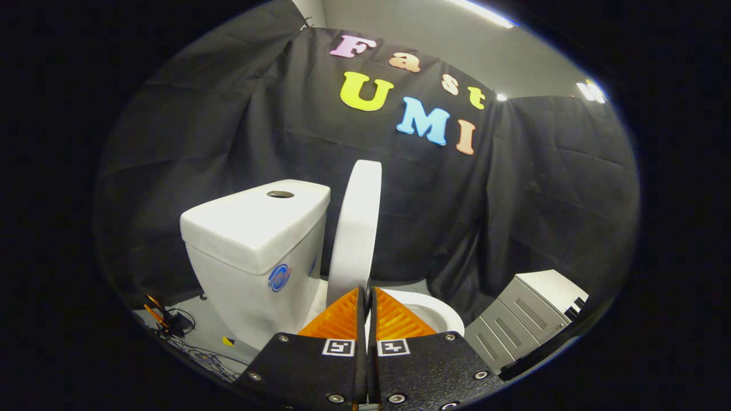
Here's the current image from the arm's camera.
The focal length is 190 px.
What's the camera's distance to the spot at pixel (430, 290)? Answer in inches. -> 46.1 inches.
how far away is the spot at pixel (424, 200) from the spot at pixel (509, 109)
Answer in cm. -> 137.3 centimetres.
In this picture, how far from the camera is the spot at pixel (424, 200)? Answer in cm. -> 112.5 centimetres.
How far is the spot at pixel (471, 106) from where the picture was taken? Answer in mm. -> 1107 millimetres.
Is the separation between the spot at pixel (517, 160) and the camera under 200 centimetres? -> Yes.
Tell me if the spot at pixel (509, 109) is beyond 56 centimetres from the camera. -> Yes.
